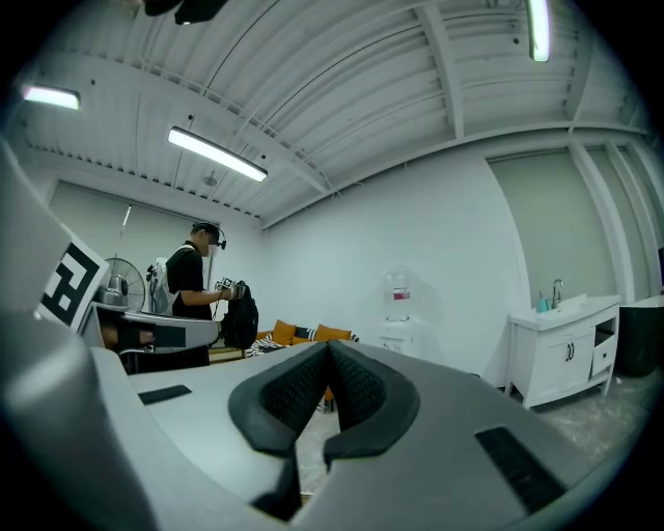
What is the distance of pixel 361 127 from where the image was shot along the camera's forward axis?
1.450 m

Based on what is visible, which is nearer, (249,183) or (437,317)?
(437,317)

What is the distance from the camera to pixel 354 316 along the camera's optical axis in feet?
6.093

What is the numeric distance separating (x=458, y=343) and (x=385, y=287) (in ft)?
3.002

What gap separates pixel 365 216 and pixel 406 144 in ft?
3.584

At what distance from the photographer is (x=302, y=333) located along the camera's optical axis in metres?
2.195

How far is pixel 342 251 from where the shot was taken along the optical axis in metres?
2.145

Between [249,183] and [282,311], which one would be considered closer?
[249,183]

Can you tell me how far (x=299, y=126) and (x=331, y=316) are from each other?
238.7 cm

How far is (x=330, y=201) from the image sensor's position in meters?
2.481

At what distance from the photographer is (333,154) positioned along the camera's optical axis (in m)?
1.848

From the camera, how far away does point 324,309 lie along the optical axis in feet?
7.045

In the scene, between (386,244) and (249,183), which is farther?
(249,183)

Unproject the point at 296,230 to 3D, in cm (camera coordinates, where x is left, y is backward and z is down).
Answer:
(60.6, -285.2, -57.2)

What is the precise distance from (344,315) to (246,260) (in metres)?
2.315

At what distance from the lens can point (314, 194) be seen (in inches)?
98.74

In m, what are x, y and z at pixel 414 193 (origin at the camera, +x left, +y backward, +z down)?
(-1.035, -1.670, -0.823)
